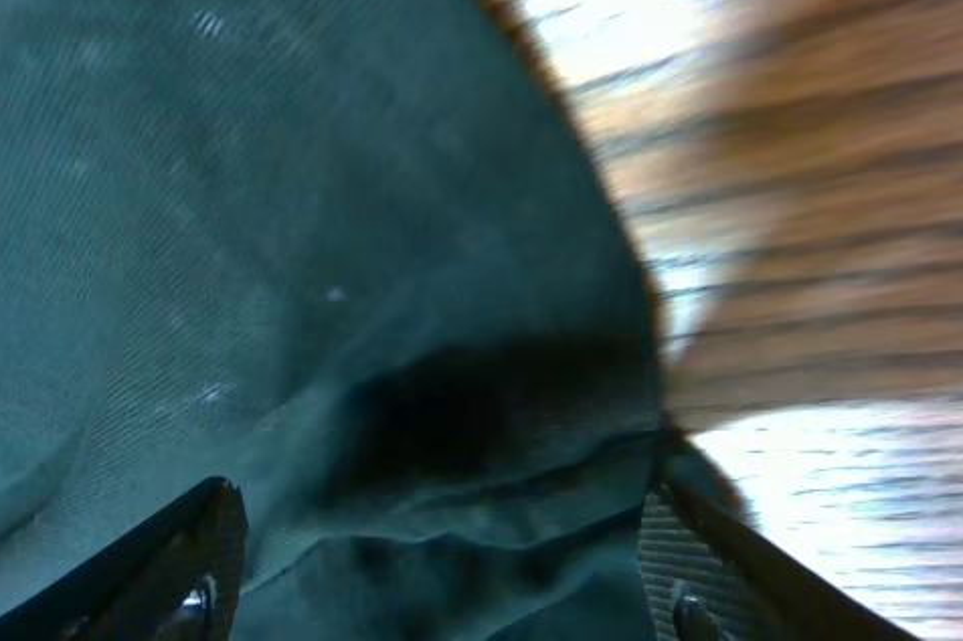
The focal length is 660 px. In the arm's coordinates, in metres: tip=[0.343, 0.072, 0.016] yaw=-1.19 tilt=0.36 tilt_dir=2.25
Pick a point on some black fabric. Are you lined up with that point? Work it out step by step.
Black fabric: at (211, 235)
Where the gripper would land: (477, 430)
Offset right in the image ≈ -0.045 m
Offset up in the image ≈ 0.031 m
Image right, in the arm's axes = (cos(yaw), sin(yaw)) = (cos(-1.19), sin(-1.19)) = (0.372, -0.928)
Image up, in the arm's axes = (-sin(yaw), cos(yaw)) = (0.928, 0.372)
Move = offset right * image right + offset up * image up = -0.045 * (0.372, -0.928) + 0.031 * (0.928, 0.372) = (0.012, 0.053) m
Goal = tip + move = (0.343, 0.072) + (0.012, 0.053) = (0.355, 0.125) m
Length of the move = sqrt(0.012^2 + 0.053^2) = 0.054 m
Lined up (within 0.02 m)? 0.054 >= 0.02, so no
